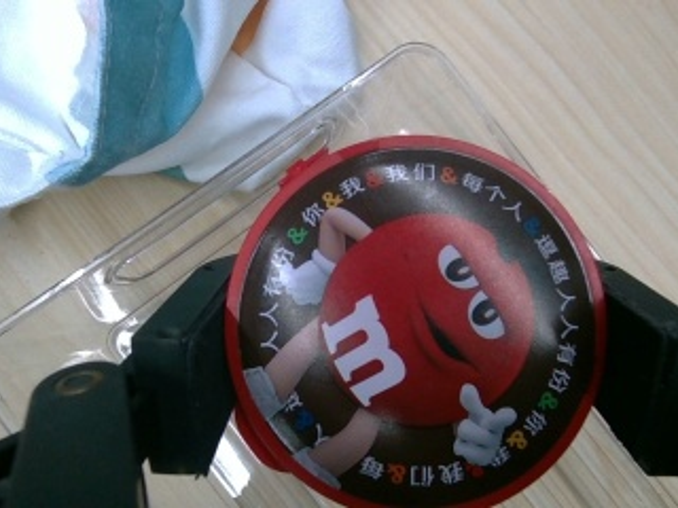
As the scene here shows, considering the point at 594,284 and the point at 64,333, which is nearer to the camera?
the point at 594,284

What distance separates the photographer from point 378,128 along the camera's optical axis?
219 millimetres

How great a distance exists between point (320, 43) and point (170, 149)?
0.247ft

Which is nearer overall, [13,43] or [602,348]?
[602,348]

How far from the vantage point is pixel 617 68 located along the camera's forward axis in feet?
0.763

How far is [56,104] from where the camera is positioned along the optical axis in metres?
0.147

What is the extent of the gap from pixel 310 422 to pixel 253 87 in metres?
0.157

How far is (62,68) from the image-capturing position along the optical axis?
0.151 m

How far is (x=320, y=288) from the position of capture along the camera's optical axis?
0.228ft

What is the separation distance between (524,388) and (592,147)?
0.202 m

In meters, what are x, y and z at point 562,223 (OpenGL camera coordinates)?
(0.034, 0.005, -0.069)

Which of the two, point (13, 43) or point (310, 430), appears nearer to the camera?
point (310, 430)

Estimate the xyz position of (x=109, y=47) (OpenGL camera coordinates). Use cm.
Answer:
(-5.8, 5.3, -12.0)

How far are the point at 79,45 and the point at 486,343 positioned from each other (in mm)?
154

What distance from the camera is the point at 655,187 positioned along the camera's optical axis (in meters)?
0.226

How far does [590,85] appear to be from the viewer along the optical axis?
23.0 cm

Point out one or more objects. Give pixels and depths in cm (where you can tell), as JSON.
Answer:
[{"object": "round red tin", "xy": [414, 322], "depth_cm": 6.8}, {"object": "clear plastic tray", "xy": [157, 248]}]

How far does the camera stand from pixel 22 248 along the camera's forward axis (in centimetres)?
20.2
